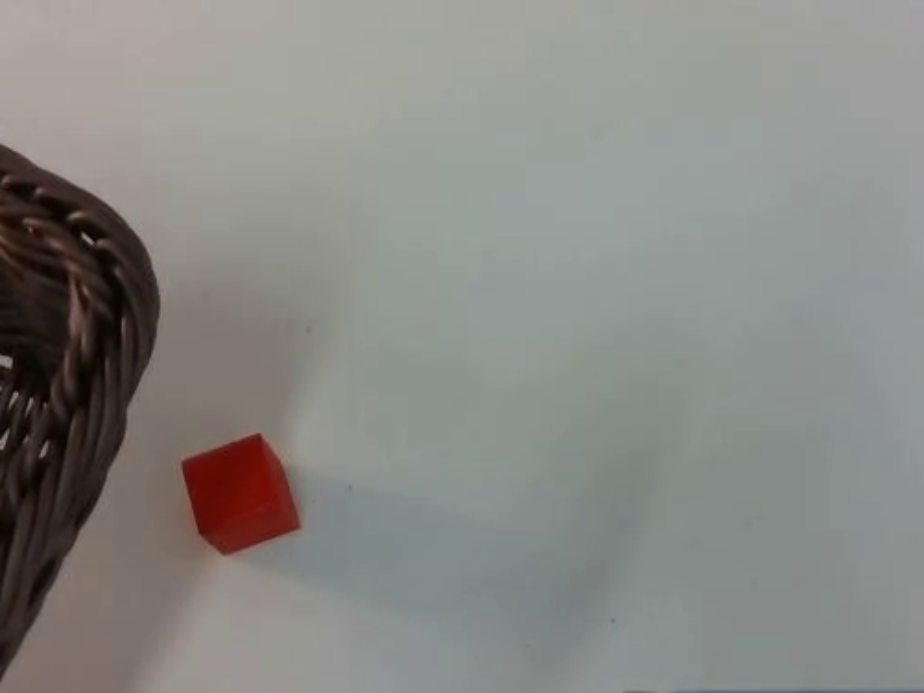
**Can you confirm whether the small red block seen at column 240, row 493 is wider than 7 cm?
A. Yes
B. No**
B.

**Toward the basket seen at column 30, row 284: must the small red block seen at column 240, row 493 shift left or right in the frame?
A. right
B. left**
B.

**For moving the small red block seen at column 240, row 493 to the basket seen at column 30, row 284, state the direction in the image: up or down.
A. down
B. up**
B.

